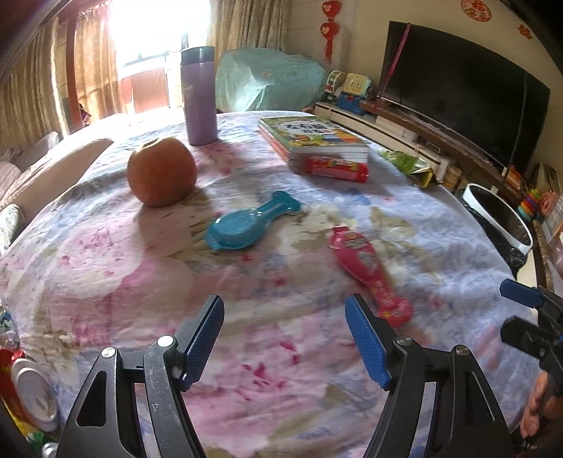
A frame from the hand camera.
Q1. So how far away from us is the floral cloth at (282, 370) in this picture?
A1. 0.134 m

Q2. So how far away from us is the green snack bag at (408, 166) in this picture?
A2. 0.330 m

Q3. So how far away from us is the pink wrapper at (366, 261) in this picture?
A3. 0.186 m

